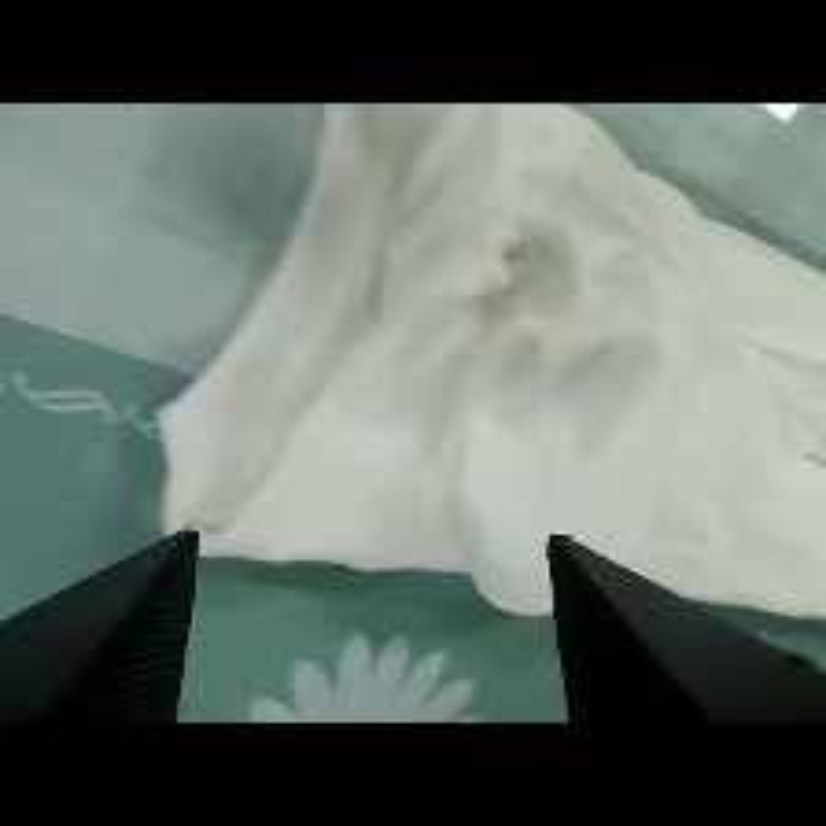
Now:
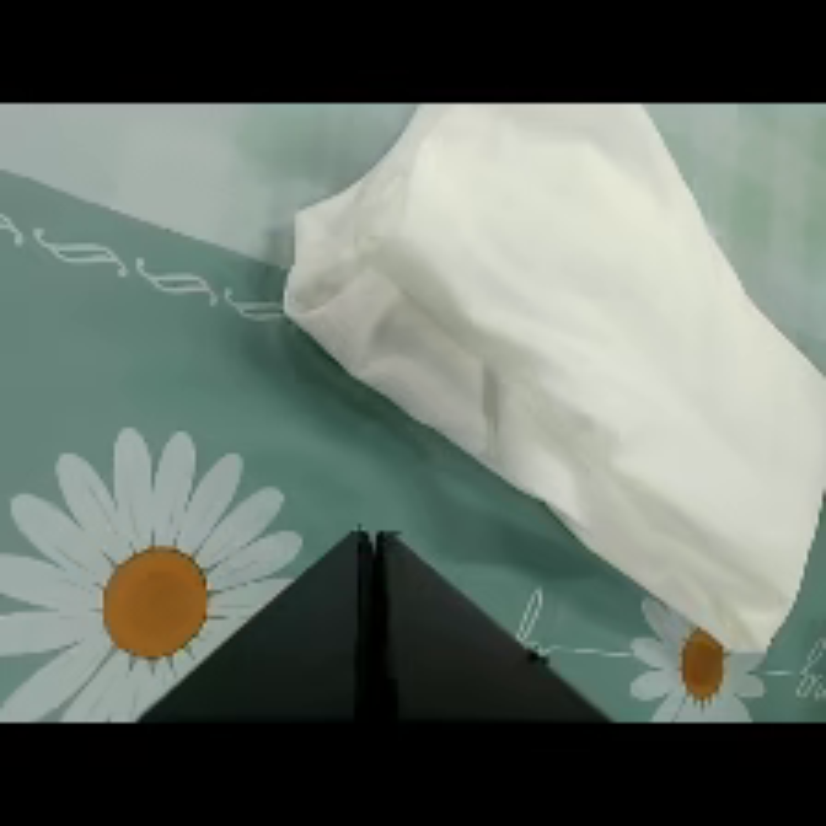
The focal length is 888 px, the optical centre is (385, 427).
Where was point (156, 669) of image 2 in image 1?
out of view
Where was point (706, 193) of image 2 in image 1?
out of view
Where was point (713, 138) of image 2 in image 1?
out of view
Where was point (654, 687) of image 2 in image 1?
out of view
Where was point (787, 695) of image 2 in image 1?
out of view
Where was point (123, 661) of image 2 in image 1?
out of view
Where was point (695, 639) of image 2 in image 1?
out of view
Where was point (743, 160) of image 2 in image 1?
out of view
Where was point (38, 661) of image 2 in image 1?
out of view
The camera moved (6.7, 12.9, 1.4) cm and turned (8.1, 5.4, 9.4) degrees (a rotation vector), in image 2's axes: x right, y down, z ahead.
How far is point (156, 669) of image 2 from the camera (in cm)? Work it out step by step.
In image 1: out of view, so can't triangulate
Depth ≈ 30.3 cm
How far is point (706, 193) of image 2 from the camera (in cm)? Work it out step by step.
In image 1: out of view, so can't triangulate
Depth ≈ 50.7 cm
